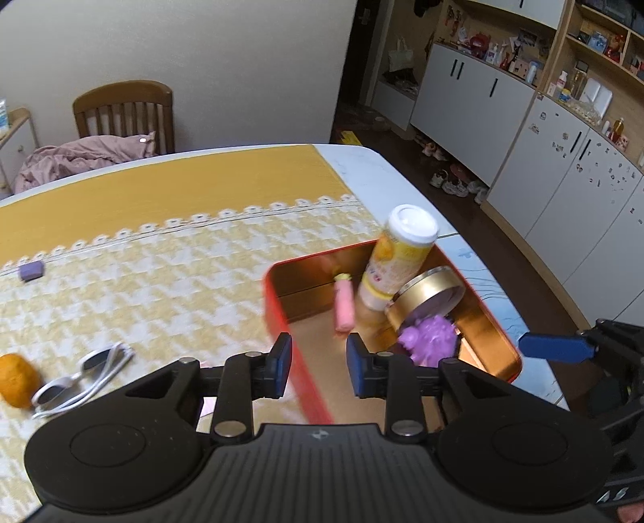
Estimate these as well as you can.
**From the camera, how far is the point at column 440, row 170? Round it.**
203 cm.

**From the camera, how far is the point at column 381, row 337? Round it.**
30 cm.

**From the camera, how far is the point at column 387, row 76? Round it.**
250 cm.

**From the camera, how far is the point at column 436, row 282? Round it.**
24 cm.

**From the camera, how far is the point at column 291, row 76? Round it.**
103 cm.

**From the camera, how far is the point at column 506, row 361? Round it.**
24 cm.

**the point at column 524, row 380 further than 12 cm from cam
Yes or no?**
Yes.

